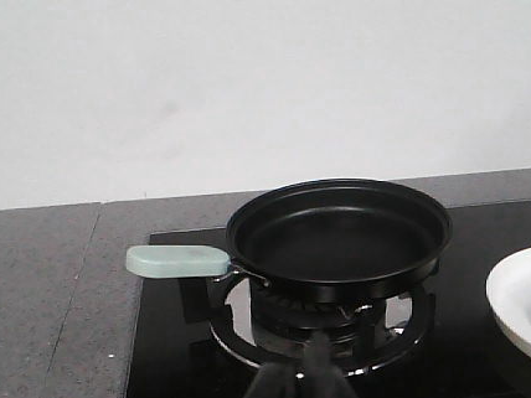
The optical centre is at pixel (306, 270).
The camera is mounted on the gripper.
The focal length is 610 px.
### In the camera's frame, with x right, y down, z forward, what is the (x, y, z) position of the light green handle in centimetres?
(-9.3, -0.5, 35.4)

